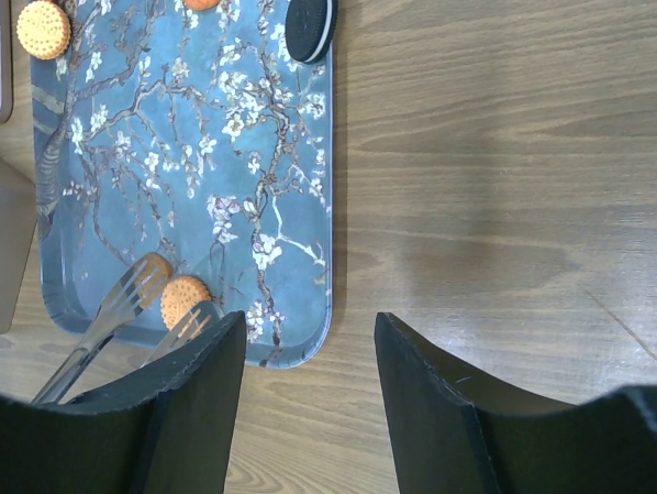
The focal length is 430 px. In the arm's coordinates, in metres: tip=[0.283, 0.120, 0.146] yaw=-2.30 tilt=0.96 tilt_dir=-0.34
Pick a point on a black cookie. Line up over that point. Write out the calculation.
Black cookie: at (311, 19)
Spot straight below the gripper: (409, 288)
Offset right in the picture ≈ -0.048 m
Offset up in the picture ≈ 0.159 m
Picture right, in the arm's axes = (cos(yaw), sin(yaw)) = (cos(-2.30), sin(-2.30)) = (-0.666, -0.746)
Picture up, in the arm's axes = (-sin(yaw), cos(yaw)) = (0.746, -0.666)
Move = offset right * picture right + offset up * picture up = -0.048 * (-0.666, -0.746) + 0.159 * (0.746, -0.666) = (0.151, -0.070) m
New position = tip + move = (0.283, 0.120) + (0.151, -0.070) = (0.434, 0.050) m
Distance to move = sqrt(0.151^2 + (-0.070)^2) = 0.166 m
Lined up before moving (within 0.02 m)? 0.166 >= 0.02, so no
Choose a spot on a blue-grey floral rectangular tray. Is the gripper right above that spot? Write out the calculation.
Blue-grey floral rectangular tray: at (185, 132)
Spot straight below the gripper: (409, 288)
Offset right in the picture ≈ -0.171 m
Offset up in the picture ≈ 0.114 m
Picture right, in the arm's axes = (cos(yaw), sin(yaw)) = (cos(-2.30), sin(-2.30)) = (-0.666, -0.746)
Picture up, in the arm's axes = (-sin(yaw), cos(yaw)) = (0.746, -0.666)
Move = offset right * picture right + offset up * picture up = -0.171 * (-0.666, -0.746) + 0.114 * (0.746, -0.666) = (0.199, 0.052) m
New position = tip + move = (0.283, 0.120) + (0.199, 0.052) = (0.482, 0.172) m
Distance to move = sqrt(0.199^2 + 0.052^2) = 0.206 m
Lined up (within 0.02 m)? 0.206 >= 0.02, so no
